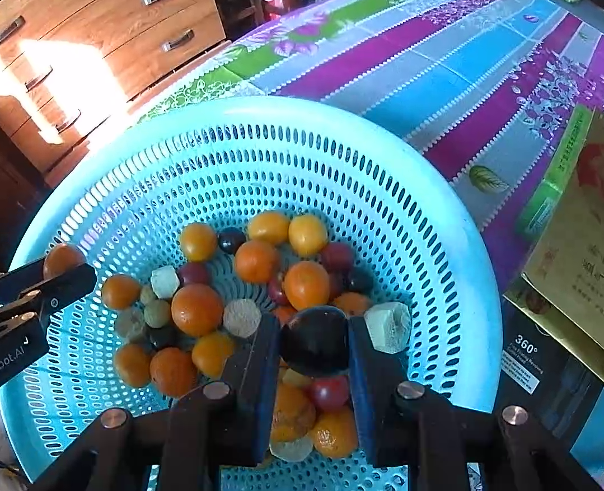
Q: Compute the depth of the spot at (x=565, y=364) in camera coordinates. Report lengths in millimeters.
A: 165
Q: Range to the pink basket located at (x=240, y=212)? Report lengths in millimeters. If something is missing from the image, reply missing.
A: missing
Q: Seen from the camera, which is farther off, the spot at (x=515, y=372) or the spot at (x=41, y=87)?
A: spot at (x=41, y=87)
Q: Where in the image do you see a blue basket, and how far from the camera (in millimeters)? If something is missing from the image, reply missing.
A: (x=454, y=257), 193 millimetres
